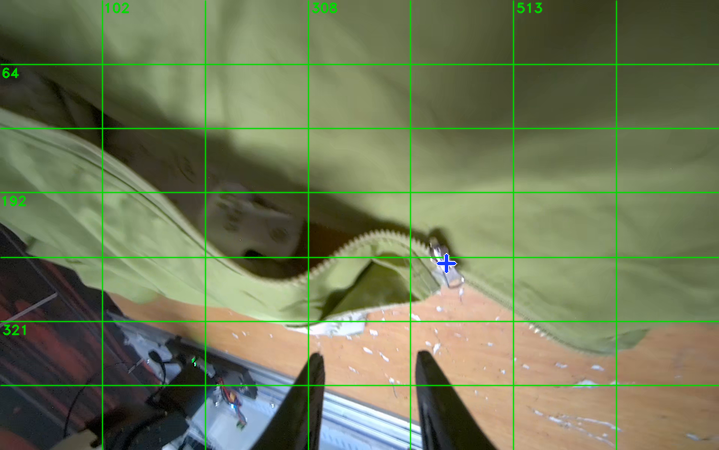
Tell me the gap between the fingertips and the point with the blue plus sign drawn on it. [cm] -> 8.1 cm
